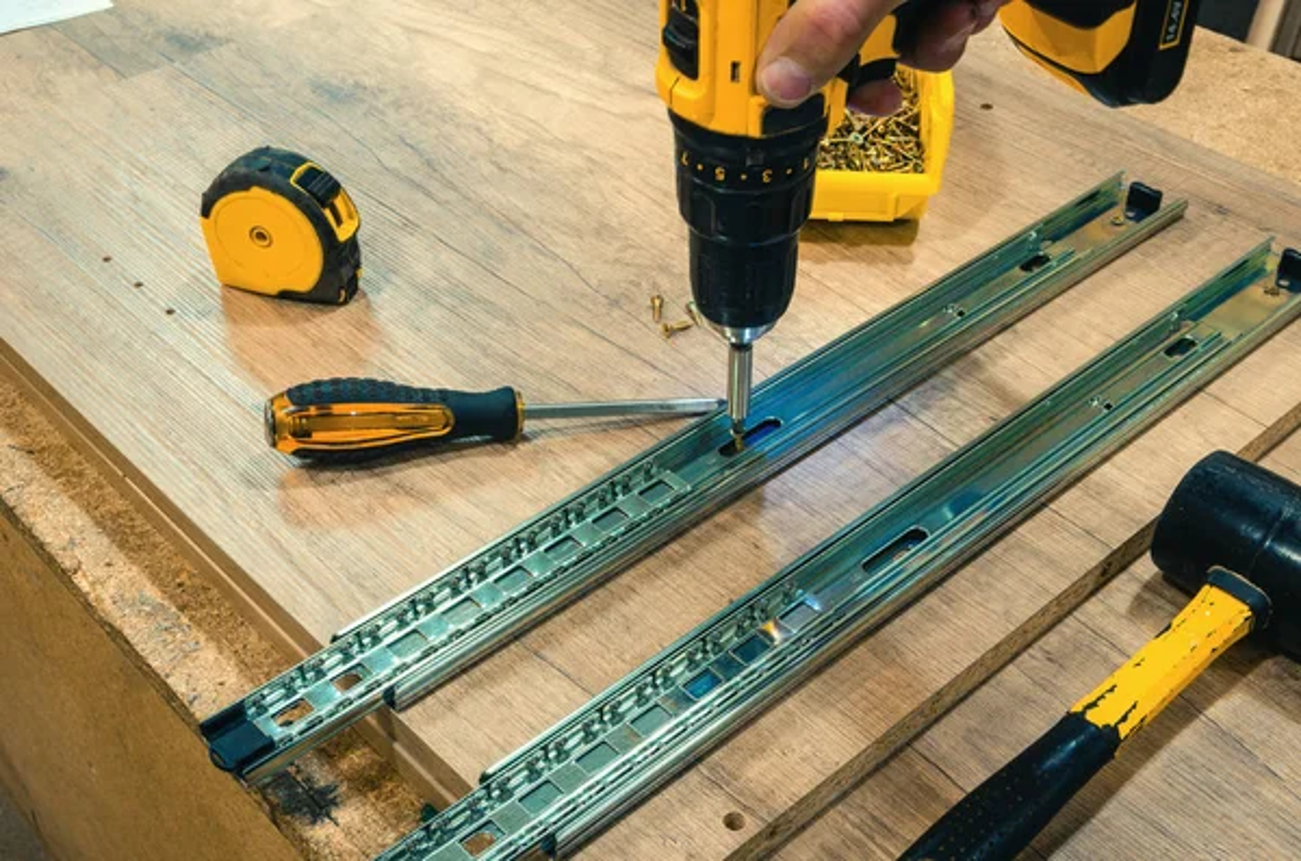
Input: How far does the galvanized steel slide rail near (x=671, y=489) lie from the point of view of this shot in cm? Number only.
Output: 97.0
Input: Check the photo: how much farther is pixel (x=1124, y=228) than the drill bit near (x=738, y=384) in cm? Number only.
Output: 15.2
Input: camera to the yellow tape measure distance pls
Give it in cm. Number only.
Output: 105.0
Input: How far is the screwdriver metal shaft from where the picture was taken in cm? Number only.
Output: 100.9
